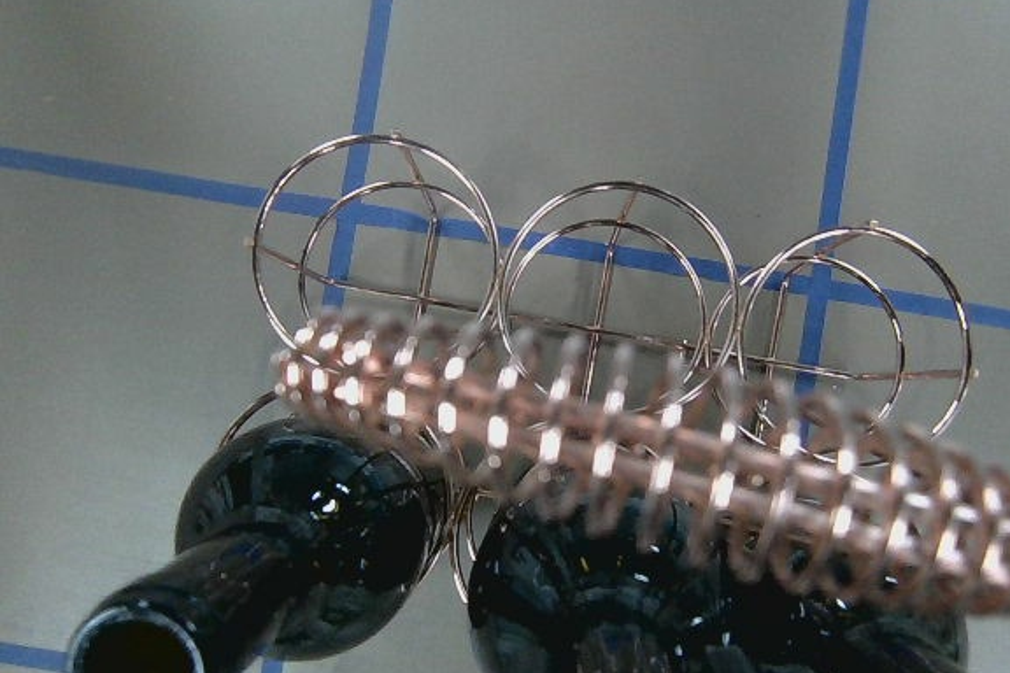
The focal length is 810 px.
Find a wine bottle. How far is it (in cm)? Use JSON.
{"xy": [305, 530], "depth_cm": 20.2}
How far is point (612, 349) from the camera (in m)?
0.40
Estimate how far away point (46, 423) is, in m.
0.39
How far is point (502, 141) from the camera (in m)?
0.40
